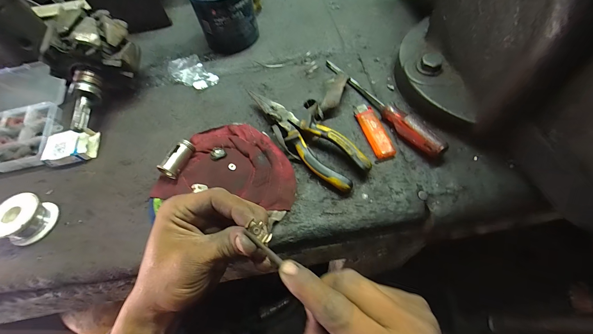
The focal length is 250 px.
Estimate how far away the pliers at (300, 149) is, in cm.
30.8
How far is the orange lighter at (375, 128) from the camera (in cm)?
31.4
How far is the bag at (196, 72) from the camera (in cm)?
39.5
